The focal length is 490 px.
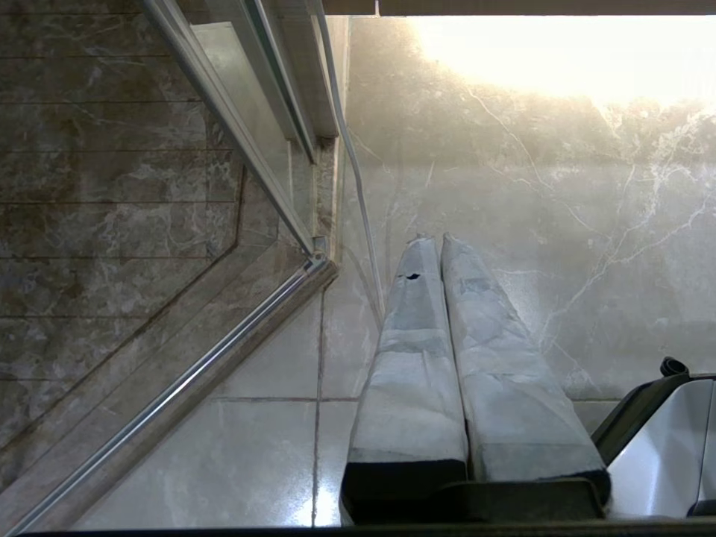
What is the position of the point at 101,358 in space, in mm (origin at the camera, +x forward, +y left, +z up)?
(569, 291, -103)

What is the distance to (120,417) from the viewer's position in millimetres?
538

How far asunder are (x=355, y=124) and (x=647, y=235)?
1.344 feet

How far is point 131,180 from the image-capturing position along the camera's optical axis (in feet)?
2.082

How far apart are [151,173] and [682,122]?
2.329 ft

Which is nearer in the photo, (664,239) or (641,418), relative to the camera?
(641,418)

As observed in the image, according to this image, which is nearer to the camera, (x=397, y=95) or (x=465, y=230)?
(x=465, y=230)

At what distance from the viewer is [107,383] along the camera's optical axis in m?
0.561

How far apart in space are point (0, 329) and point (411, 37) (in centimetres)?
64.1

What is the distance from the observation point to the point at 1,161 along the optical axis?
65.2cm

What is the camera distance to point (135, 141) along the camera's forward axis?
2.137ft

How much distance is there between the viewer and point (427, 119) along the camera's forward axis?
65.9 centimetres

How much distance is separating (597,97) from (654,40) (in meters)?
0.132

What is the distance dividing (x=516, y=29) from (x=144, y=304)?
626 mm

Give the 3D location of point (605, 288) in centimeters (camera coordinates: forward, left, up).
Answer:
(57.8, -30.5, -2.5)

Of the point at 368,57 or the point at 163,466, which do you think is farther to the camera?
the point at 368,57

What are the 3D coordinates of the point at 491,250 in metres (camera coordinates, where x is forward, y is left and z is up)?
(0.574, -0.159, 0.021)

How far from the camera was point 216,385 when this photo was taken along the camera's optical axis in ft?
1.840

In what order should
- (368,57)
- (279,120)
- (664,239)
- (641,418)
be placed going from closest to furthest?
(641,418) < (279,120) < (664,239) < (368,57)

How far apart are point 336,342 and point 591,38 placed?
1.851 feet

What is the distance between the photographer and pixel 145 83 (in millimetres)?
676

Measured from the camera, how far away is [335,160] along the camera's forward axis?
24.19 inches

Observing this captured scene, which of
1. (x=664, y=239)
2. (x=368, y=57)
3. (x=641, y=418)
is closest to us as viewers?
(x=641, y=418)
